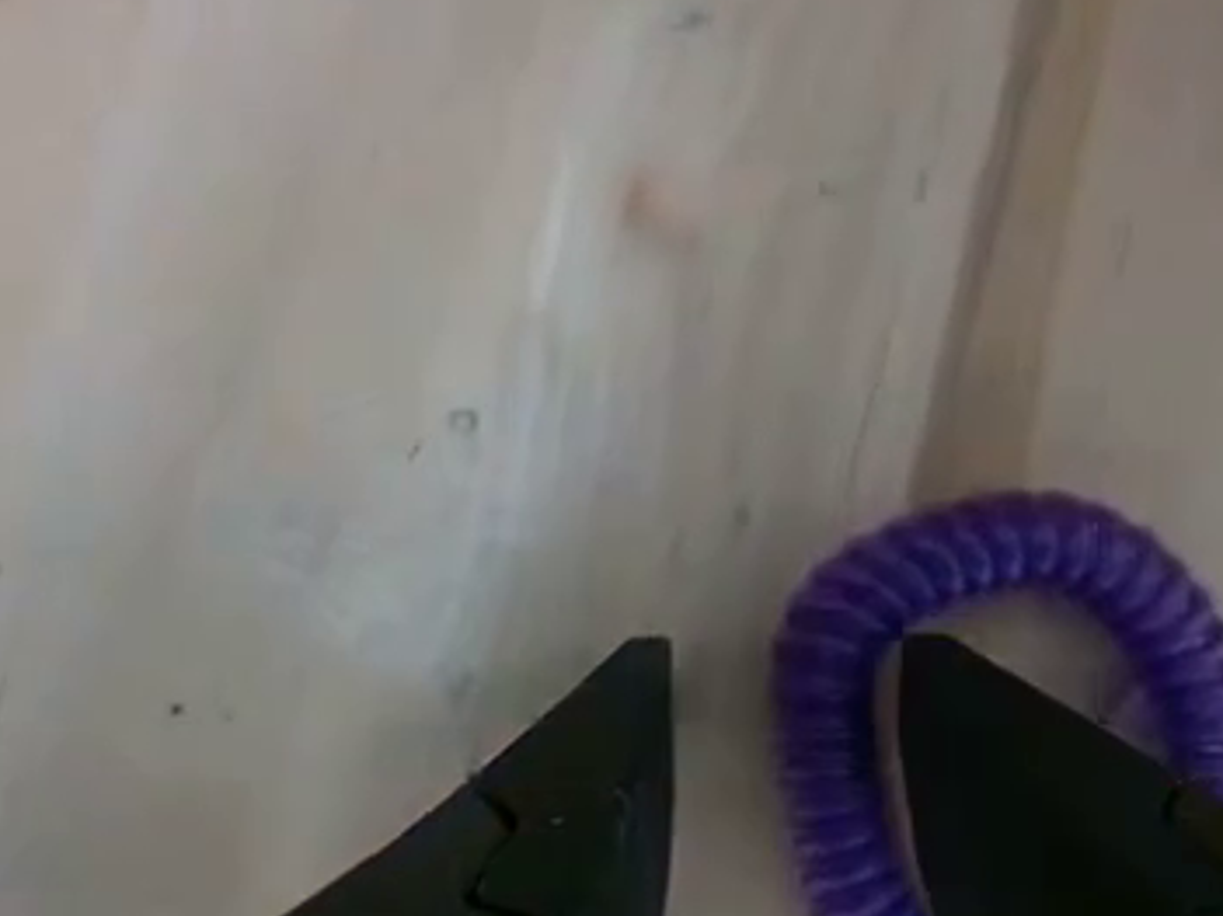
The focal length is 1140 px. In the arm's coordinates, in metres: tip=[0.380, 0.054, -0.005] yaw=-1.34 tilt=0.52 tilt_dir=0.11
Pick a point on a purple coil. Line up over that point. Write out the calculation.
Purple coil: pixel (998, 545)
Where the gripper would land: (812, 696)
Offset right in the image ≈ 0.017 m
Offset up in the image ≈ 0.015 m
Image right, in the arm's axes = (cos(yaw), sin(yaw)) = (cos(-1.34), sin(-1.34)) = (0.229, -0.973)
Image up, in the arm's axes = (-sin(yaw), cos(yaw)) = (0.973, 0.229)
Move = offset right × image right + offset up × image up = 0.017 × (0.229, -0.973) + 0.015 × (0.973, 0.229) = (0.018, -0.013) m
Target = tip + move = (0.380, 0.054) + (0.018, -0.013) = (0.398, 0.041) m
Length of the move = √(0.018² + (-0.013)²) = 0.022 m
Already lined up (within 0.02 m)? 0.022 ≥ 0.02, so no
